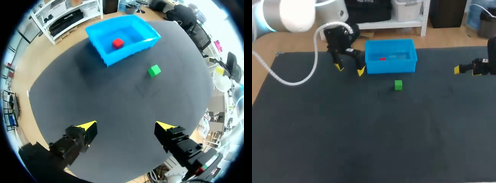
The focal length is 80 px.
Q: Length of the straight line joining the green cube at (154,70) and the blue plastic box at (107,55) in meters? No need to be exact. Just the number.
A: 0.15
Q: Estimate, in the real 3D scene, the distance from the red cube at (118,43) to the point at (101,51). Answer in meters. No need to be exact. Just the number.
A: 0.09
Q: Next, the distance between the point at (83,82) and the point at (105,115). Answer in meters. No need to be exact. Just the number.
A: 0.13
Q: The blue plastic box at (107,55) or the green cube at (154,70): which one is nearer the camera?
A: blue plastic box
